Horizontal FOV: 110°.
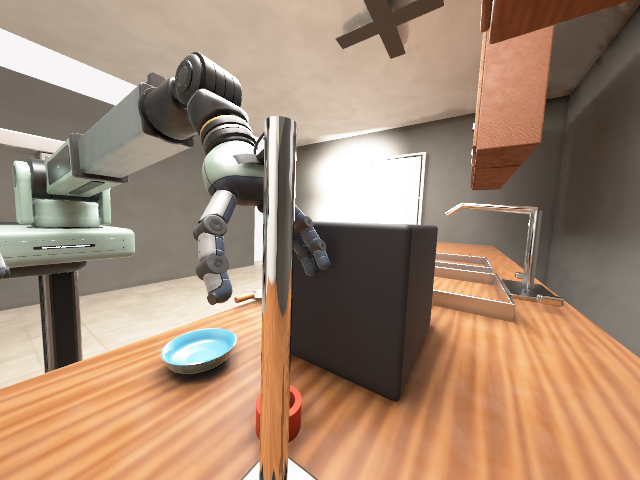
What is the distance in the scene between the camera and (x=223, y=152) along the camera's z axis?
228 mm

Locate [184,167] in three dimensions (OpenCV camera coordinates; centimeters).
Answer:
(-238.2, -127.4, 396.4)

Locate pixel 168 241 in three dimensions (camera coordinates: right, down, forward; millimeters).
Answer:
(-2581, 26, 3842)

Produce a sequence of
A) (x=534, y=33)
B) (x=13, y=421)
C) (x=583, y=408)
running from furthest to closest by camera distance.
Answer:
(x=534, y=33)
(x=583, y=408)
(x=13, y=421)

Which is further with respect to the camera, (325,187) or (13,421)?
(325,187)

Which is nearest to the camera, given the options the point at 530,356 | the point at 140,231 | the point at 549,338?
the point at 530,356

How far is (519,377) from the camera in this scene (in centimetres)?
33.4

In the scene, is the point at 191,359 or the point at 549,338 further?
the point at 549,338

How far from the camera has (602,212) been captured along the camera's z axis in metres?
1.61

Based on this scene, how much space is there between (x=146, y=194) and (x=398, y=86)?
12.568 ft

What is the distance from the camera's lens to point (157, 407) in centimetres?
25.9

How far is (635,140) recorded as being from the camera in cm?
134.6

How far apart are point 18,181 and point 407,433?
957mm

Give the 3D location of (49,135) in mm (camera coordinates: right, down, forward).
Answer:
(-3217, -1243, 2683)

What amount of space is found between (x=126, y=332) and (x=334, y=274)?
8.958ft

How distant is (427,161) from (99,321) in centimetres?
434.2

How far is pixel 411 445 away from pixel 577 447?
0.17 m

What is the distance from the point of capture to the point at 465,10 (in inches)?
59.09

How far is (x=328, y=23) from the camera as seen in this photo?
163.8cm

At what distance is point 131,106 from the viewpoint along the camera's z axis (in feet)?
1.06

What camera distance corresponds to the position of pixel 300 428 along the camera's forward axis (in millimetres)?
239

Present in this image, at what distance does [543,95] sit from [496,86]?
200 mm

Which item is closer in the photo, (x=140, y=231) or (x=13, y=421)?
(x=13, y=421)
